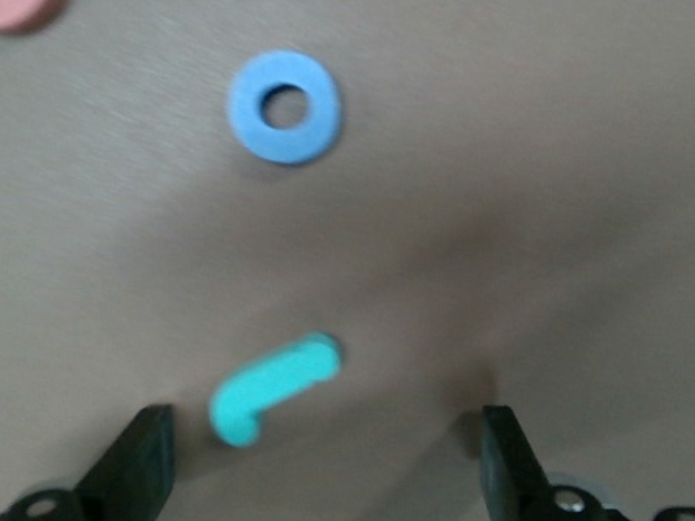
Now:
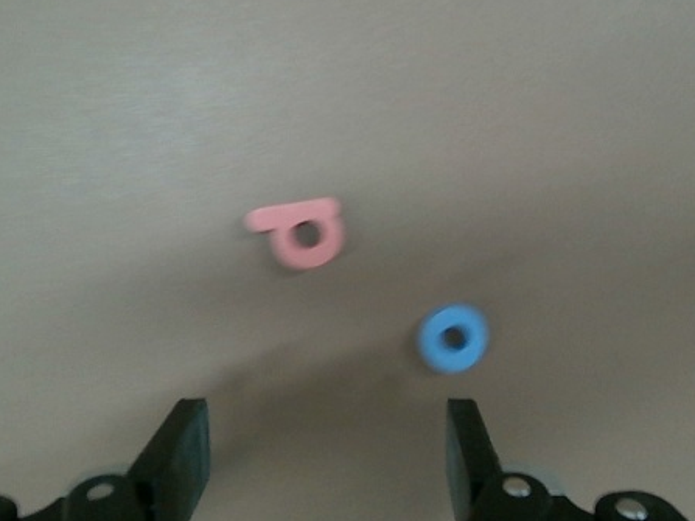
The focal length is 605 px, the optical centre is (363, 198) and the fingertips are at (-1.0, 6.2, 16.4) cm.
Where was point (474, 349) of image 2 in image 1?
[320, 123]
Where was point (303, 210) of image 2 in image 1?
out of view
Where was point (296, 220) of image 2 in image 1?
out of view
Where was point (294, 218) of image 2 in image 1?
out of view
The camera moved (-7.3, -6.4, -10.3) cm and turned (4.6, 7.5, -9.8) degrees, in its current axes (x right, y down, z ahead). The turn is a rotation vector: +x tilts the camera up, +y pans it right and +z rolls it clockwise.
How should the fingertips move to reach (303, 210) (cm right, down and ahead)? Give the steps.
Match in image 1: out of view, so can't triangulate
Depth by eye ≈ 22.1 cm
Right of the camera = (x - centre x) × depth / focal length = (303 - 363) × 22.1 / 605 = -2.2 cm
Down from the camera = (y - centre y) × depth / focal length = (210 - 198) × 22.1 / 605 = 0.4 cm
Offset = (right, down, depth) - fingertips = (-2.2, 0.4, 22.1) - (-1.0, 6.2, 16.4) = (-1.2, -5.8, 5.7) cm
Would the fingertips close on that exact spot? no
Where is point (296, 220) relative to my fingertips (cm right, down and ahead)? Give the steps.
Match in image 1: out of view, so can't triangulate
Depth by eye ≈ 22.0 cm
Right of the camera = (x - centre x) × depth / focal length = (296 - 363) × 22.0 / 605 = -2.4 cm
Down from the camera = (y - centre y) × depth / focal length = (220 - 198) × 22.0 / 605 = 0.8 cm
Offset = (right, down, depth) - fingertips = (-2.4, 0.8, 22.0) - (-1.0, 6.2, 16.4) = (-1.4, -5.4, 5.6) cm
Would the fingertips close on that exact spot? no
